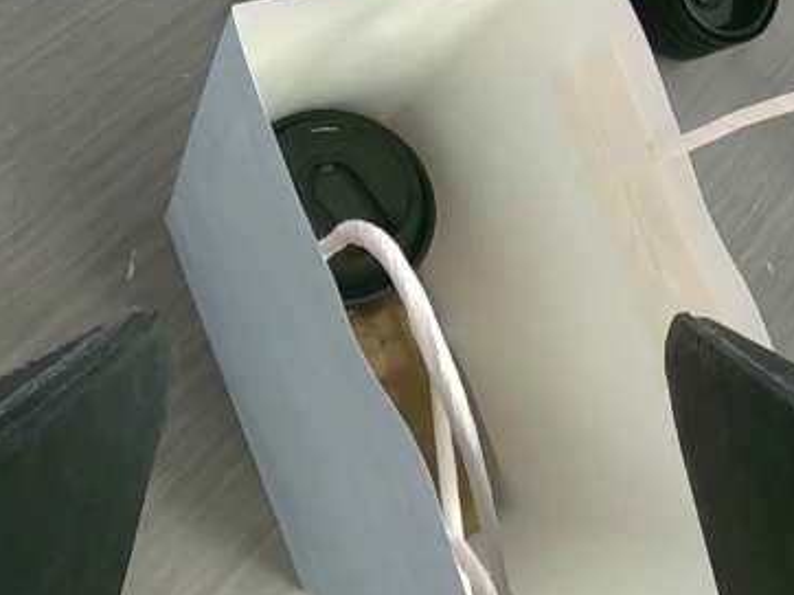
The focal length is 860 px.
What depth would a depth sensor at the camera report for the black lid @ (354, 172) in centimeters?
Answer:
Around 36.3 centimeters
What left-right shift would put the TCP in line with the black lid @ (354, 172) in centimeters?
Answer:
3.0 centimeters to the left
